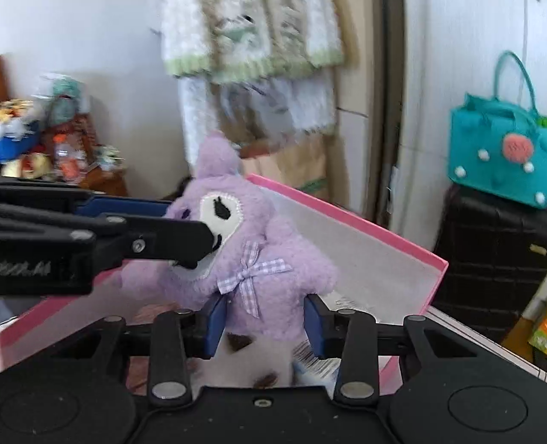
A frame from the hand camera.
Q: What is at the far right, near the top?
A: It is a teal bag with pom-pom decorations.
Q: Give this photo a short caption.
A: Gripper holding a purple plush toy
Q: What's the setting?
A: A cluttered room indoors
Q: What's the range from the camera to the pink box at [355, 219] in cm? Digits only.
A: 24.8
